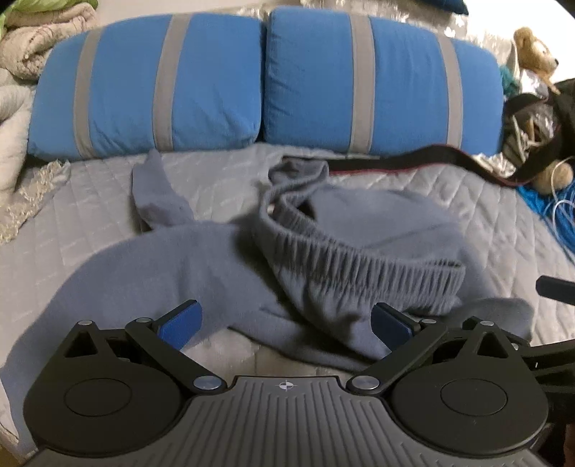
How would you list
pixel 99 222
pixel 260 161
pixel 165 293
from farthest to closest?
1. pixel 260 161
2. pixel 99 222
3. pixel 165 293

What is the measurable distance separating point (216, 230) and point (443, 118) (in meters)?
0.51

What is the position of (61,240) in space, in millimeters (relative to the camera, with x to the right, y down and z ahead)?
(-307, -2, 273)

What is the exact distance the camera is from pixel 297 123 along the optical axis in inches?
18.72

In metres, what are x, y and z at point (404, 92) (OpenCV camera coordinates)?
(0.234, -0.295, 0.434)

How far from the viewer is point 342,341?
166mm

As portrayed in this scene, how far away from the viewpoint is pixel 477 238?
0.981 feet

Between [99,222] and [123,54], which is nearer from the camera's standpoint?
[99,222]

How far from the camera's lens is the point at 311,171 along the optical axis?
0.30 meters

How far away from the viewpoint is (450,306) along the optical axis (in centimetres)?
17.4

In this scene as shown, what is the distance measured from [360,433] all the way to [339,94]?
518mm

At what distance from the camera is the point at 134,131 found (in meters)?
0.45

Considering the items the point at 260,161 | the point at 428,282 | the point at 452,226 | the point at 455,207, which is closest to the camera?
the point at 428,282

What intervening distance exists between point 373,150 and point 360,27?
272mm

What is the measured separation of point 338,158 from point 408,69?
0.828 feet

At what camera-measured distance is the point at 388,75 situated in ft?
1.39

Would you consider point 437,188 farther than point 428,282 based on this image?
Yes

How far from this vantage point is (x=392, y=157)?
0.46 m

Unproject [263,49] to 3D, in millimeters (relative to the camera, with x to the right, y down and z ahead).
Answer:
(-46, -395, 446)

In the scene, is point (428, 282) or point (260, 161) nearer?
point (428, 282)

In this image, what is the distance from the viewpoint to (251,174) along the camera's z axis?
0.40 m

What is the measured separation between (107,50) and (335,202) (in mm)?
564

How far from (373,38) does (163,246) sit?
533mm
